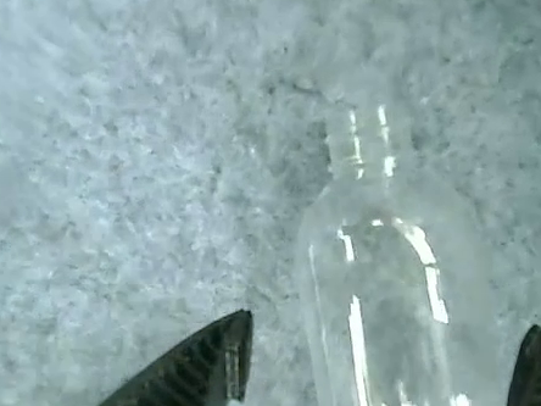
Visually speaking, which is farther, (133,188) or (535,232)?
(535,232)

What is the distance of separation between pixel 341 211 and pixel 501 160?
48 millimetres

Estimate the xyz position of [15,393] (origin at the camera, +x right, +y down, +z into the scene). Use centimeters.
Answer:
(-5.9, 4.4, 12.9)

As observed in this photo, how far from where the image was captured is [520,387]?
97 mm

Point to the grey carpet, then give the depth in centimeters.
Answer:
(53, 116), 12.6 centimeters

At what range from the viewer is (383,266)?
0.14 meters

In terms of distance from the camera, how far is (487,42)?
5.73 inches

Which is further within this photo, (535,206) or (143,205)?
(535,206)

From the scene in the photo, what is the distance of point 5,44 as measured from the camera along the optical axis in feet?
0.40

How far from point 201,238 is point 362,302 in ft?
0.15

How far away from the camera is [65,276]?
129mm

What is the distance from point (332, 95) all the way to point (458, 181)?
0.139ft

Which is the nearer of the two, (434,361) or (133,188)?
(133,188)

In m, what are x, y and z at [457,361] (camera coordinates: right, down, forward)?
(0.053, 0.045, 0.152)

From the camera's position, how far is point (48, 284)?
0.13 m

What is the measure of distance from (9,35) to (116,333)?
0.07 meters

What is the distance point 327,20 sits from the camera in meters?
0.14

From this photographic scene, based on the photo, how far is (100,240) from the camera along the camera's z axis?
0.13 metres
